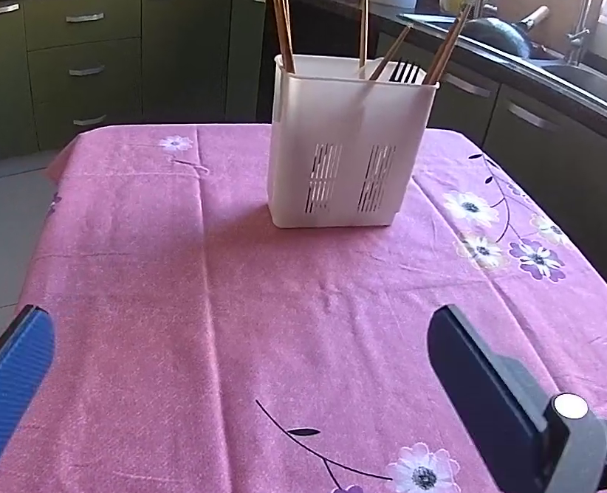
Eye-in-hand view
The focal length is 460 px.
What is the depth value of the spot at 368,386 (mm)? Number only.
Answer:
318
How far away from the viewer does the spot at 195,36 sit (mm)? Number only.
Answer:
1717
By how much does the camera's distance to the spot at 174,38 exceed its distance to the spot at 95,382 (mm)? Number only.
Answer:
1392
which is deeper the spot at 354,384 or the spot at 385,145
Answer:
spot at 385,145
What distance is there between the spot at 174,38 and the spot at 266,264 (mm)? Number only.
Answer:
1610
depth of the spot at 266,264
(in mm) Number only.
Answer:
404
